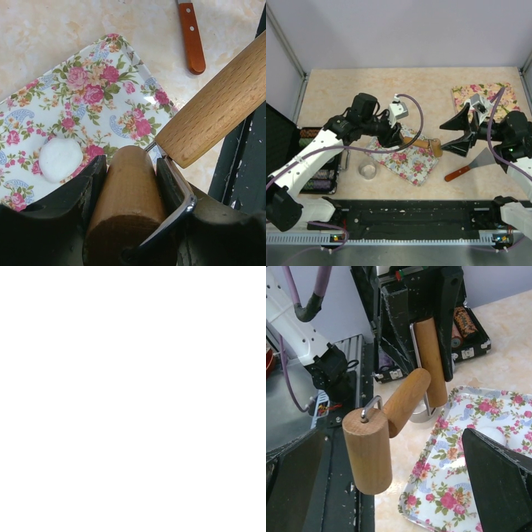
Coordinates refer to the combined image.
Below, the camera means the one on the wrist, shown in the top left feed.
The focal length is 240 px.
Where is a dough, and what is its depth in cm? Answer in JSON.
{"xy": [60, 159], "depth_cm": 30.9}
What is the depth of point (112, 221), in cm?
7.0
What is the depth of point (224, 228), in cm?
4.5
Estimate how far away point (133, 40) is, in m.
0.37
